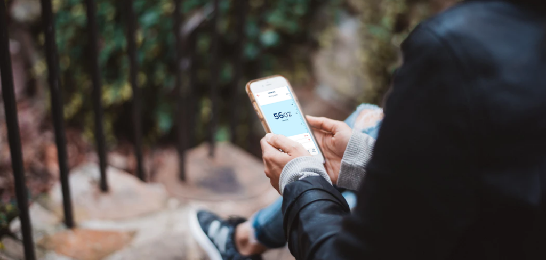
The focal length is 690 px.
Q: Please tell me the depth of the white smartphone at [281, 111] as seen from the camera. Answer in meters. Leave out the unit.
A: 0.877
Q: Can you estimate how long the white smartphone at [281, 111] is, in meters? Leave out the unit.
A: 0.136
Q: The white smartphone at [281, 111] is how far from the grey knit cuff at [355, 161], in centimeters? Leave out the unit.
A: 11.6
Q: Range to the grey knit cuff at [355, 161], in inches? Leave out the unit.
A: 33.0
